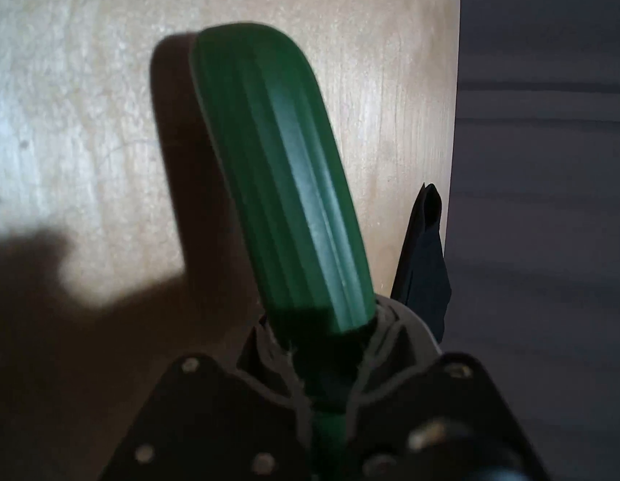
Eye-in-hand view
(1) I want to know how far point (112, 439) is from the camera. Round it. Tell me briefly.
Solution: The picture puts point (112, 439) at a depth of 8 centimeters.
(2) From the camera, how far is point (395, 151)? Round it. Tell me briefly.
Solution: Looking through the camera, point (395, 151) is about 21 centimeters away.
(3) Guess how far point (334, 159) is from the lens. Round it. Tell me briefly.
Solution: The depth of point (334, 159) is 8 centimeters.
